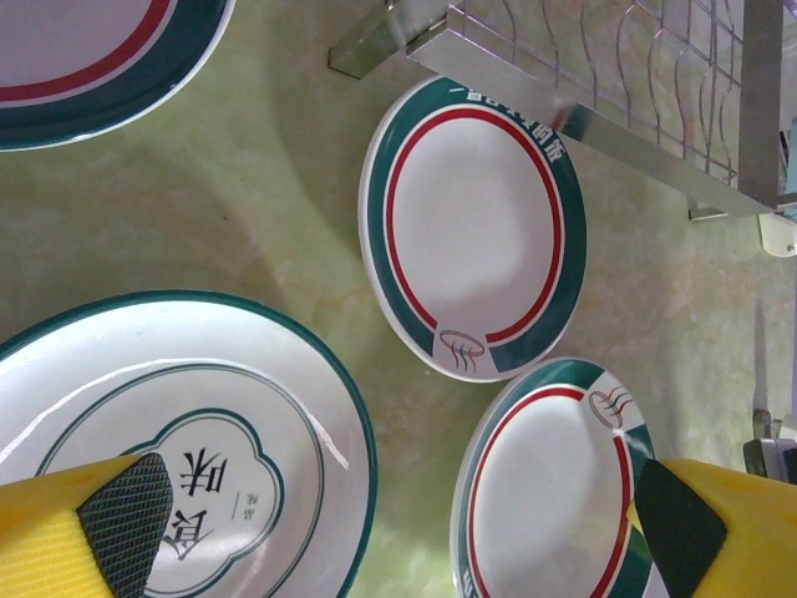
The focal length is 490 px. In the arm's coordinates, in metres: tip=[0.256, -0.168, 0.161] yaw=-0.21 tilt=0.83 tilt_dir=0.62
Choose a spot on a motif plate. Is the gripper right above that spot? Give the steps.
Motif plate: at (188, 462)
Where the gripper would land: (213, 383)
Offset right in the picture ≈ -0.009 m
Offset up in the picture ≈ -0.033 m
Picture right, in the arm's axes = (cos(yaw), sin(yaw)) = (cos(-0.21), sin(-0.21)) = (0.978, -0.208)
Picture up, in the arm's axes = (-sin(yaw), cos(yaw)) = (0.208, 0.978)
Move = offset right · picture right + offset up · picture up = -0.009 · (0.978, -0.208) + (-0.033) · (0.208, 0.978) = (-0.016, -0.030) m
Goal = tip + move = (0.256, -0.168) + (-0.016, -0.030) = (0.240, -0.198) m
Length of the move = √((-0.016)² + (-0.030)²) = 0.034 m
Lined up (within 0.02 m)? 0.034 ≥ 0.02, so no
